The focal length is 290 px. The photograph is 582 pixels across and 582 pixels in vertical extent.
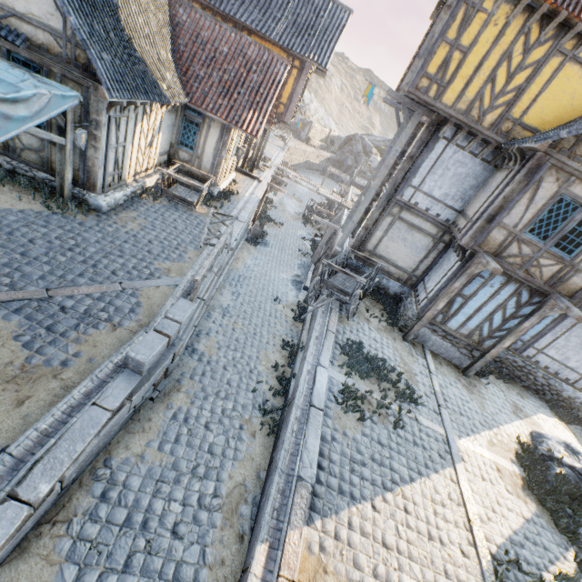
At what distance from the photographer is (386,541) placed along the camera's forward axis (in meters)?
5.29

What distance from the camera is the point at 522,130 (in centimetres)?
915

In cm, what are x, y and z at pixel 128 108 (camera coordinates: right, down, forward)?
(-491, -552, 880)

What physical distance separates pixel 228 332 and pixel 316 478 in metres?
5.40

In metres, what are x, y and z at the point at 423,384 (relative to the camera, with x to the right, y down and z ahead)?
(4.35, 3.06, 9.56)

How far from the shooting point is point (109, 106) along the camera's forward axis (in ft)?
26.3

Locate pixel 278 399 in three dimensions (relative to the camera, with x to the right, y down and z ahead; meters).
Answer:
(-0.34, 3.03, 8.10)

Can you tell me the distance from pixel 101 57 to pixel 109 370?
7561 millimetres

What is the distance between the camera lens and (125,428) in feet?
18.5

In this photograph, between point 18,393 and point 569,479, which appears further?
point 569,479

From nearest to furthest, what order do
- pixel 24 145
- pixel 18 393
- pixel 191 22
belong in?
pixel 18 393
pixel 24 145
pixel 191 22

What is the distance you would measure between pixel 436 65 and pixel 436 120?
5.09 feet

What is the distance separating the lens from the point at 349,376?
823 centimetres

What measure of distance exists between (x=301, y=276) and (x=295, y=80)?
10859mm

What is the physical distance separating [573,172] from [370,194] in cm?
591

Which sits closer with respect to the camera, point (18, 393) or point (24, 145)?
point (18, 393)

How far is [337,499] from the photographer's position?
18.1ft

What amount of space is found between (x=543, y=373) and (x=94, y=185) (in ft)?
59.7

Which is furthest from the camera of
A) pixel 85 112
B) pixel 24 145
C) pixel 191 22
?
pixel 191 22

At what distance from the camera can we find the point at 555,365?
12.0 m

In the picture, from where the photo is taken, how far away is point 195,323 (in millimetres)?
8961

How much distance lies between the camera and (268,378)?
28.5 ft
